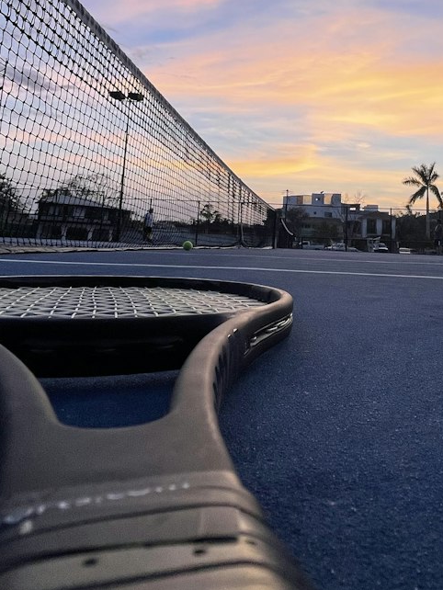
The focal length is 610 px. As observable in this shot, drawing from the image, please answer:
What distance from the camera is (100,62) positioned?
9049mm

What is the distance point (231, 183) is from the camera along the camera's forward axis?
2134cm

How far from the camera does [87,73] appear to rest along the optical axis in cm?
887

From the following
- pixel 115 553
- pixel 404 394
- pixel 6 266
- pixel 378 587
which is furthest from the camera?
pixel 6 266

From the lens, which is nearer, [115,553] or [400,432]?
[115,553]

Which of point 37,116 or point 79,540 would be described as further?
point 37,116

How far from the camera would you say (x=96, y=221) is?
1561 cm

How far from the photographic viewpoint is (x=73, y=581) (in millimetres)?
501

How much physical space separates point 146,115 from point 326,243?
40.8 m

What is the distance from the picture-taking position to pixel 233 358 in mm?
1408

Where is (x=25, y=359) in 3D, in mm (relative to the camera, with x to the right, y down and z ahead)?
(-441, 134, 1510)

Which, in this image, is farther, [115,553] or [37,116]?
[37,116]

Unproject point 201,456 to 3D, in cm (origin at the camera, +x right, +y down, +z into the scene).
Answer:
(-2, 16, 69)

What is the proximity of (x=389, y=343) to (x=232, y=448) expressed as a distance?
3.74 ft

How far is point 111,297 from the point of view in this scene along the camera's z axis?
7.55 feet

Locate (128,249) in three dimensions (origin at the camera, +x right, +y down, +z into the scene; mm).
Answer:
(-1633, -880, 11199)

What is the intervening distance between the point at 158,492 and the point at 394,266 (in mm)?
8049

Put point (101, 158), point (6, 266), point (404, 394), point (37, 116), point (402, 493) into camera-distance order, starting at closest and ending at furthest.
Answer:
point (402, 493), point (404, 394), point (6, 266), point (37, 116), point (101, 158)

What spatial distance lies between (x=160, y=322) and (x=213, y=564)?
1.02m

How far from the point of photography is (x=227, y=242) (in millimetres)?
24743

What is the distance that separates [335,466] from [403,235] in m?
70.9

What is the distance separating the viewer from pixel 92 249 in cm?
1007

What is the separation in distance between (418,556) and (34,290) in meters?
2.08
